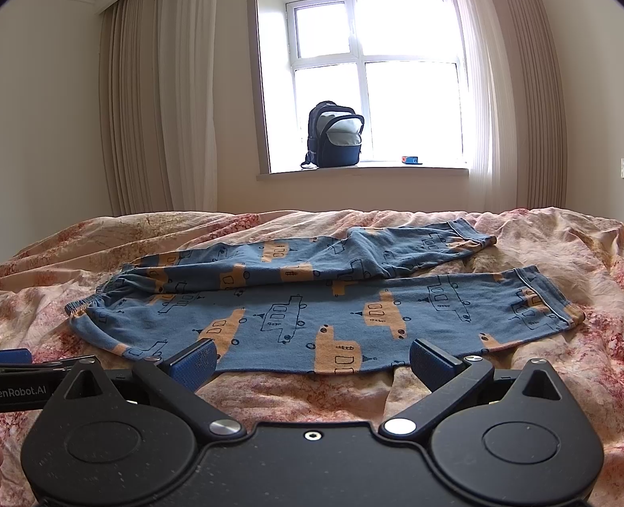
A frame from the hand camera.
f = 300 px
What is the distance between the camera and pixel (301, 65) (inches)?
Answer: 85.2 inches
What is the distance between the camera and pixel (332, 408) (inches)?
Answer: 6.2 inches
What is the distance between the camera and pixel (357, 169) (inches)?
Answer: 69.3 inches
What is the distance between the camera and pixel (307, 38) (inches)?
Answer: 83.2 inches
